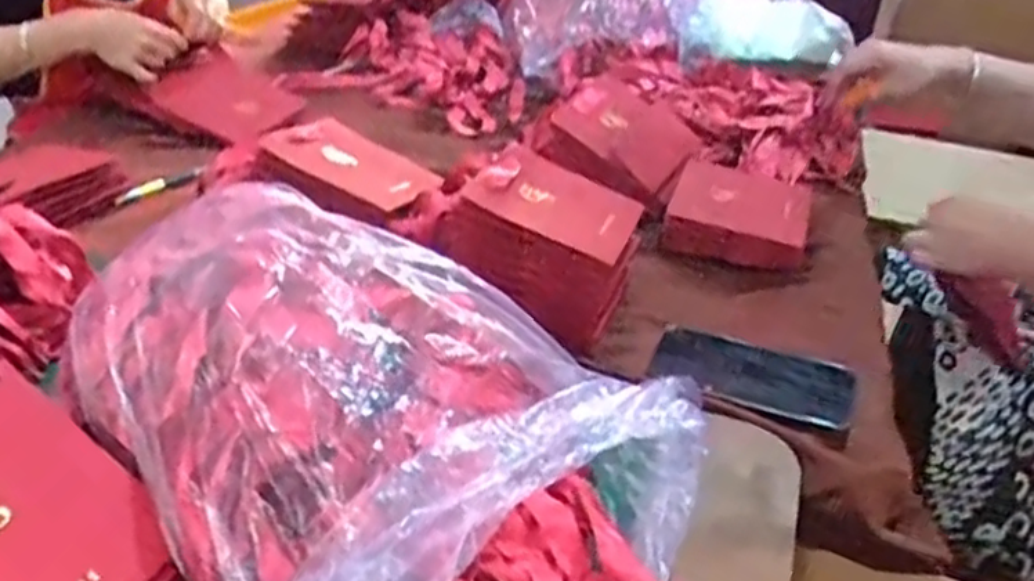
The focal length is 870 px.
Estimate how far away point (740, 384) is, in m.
0.71
